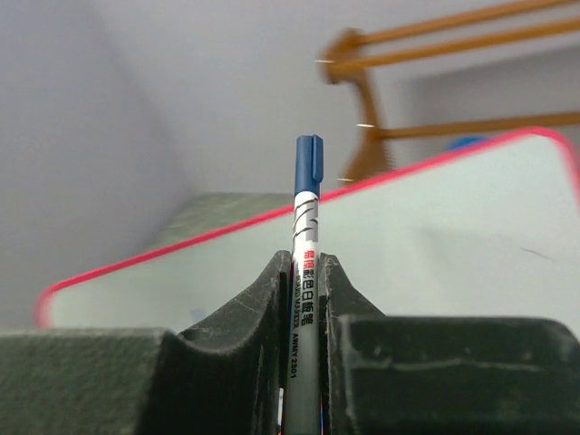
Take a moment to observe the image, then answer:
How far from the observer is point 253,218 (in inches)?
11.68

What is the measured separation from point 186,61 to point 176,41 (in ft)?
0.122

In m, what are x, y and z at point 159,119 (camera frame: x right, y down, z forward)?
(-0.292, -0.223, 0.917)

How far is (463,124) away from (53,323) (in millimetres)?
498

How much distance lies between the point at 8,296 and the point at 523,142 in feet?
2.604

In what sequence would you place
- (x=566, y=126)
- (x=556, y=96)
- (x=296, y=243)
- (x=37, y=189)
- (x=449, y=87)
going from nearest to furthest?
(x=296, y=243) → (x=566, y=126) → (x=556, y=96) → (x=449, y=87) → (x=37, y=189)

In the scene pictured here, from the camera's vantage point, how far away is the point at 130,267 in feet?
1.028

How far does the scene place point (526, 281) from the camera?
0.256 meters

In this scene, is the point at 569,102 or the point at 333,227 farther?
the point at 569,102

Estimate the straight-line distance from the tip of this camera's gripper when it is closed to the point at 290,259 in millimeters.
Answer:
11

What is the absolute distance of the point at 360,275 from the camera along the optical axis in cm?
27.9

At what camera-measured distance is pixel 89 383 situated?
33mm

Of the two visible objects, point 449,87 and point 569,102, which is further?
point 449,87

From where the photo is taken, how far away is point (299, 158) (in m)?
0.179

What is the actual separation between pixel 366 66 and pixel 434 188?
0.204 meters

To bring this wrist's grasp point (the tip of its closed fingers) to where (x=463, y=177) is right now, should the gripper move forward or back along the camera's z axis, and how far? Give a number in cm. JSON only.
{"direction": "forward", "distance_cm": 11.7}

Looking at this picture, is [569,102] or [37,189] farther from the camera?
[37,189]

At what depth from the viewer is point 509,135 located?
26.2 centimetres

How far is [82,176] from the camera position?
79.3 cm

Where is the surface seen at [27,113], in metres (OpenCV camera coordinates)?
(-0.451, -0.179, 0.714)

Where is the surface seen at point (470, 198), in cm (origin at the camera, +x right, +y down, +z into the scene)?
(12.7, -1.4, 26.5)

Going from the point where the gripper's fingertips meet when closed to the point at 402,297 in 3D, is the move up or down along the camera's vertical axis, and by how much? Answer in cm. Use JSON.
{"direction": "down", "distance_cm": 3.8}

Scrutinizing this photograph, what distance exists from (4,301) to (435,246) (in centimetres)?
72.8

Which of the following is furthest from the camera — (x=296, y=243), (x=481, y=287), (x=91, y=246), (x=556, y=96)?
(x=91, y=246)

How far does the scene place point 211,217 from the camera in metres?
0.885

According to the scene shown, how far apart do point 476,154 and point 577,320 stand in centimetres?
13.3

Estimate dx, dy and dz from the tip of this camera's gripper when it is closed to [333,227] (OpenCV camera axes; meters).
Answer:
(0.025, -0.011, 0.134)
